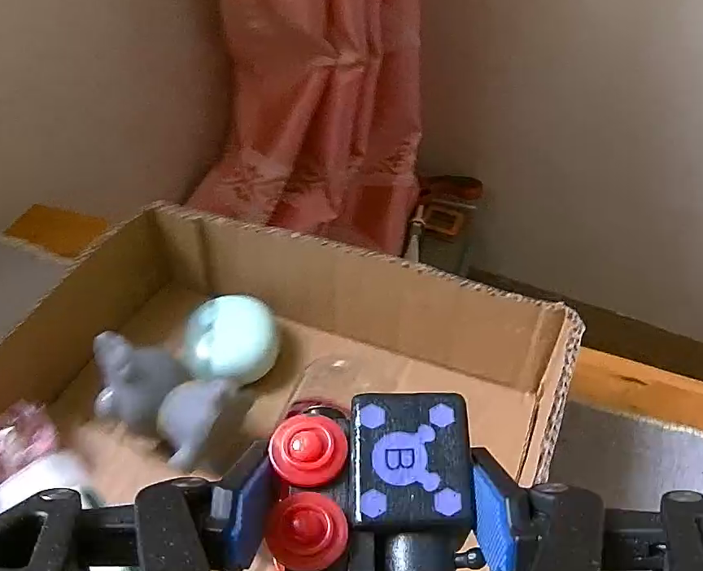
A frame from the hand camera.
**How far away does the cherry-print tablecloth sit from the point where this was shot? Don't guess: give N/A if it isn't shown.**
N/A

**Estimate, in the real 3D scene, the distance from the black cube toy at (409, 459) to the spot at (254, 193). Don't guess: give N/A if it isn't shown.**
61 centimeters.

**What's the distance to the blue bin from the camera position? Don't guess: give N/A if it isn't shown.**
N/A

